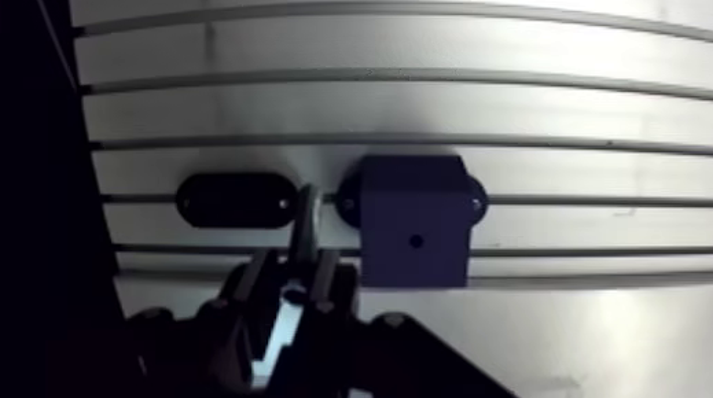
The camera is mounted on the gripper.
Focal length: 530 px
more distant of the spot at pixel (x=636, y=345) / the block at (x=414, y=220) - The spot at pixel (x=636, y=345)
the spot at pixel (x=120, y=147) camera distance - 16.5 inches
camera range to the spot at pixel (x=331, y=92) - 15.1 inches
the spot at pixel (x=552, y=269) or the spot at pixel (x=438, y=29) farther away - The spot at pixel (x=552, y=269)
range to the spot at pixel (x=660, y=302) - 17.0 inches
the spot at pixel (x=438, y=29)–the block at (x=414, y=220) distance - 5.4 inches
